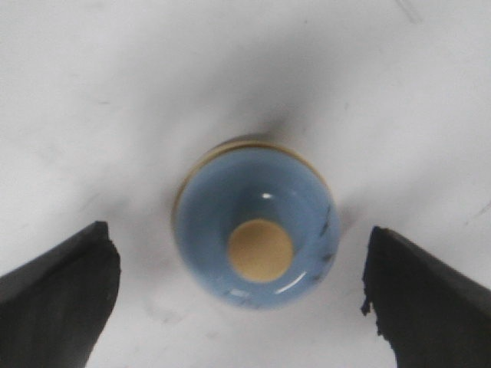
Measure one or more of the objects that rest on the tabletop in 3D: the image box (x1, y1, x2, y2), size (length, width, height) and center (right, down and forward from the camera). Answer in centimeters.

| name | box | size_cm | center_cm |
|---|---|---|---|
| blue cup | [173, 140, 340, 309] | [5.2, 5.2, 4.2] | [0.3, 1.2, 13.3] |

